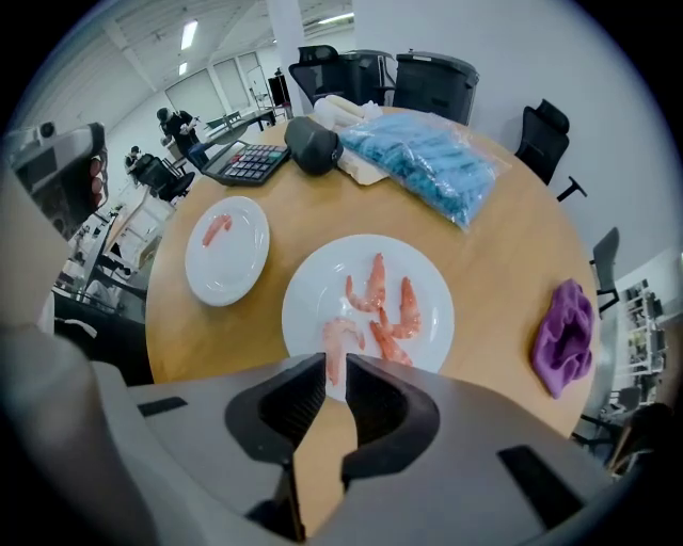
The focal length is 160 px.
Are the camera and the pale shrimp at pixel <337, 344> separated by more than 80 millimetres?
yes

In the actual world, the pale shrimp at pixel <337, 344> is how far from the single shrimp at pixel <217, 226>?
226 millimetres

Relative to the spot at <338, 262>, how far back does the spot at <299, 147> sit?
31 millimetres

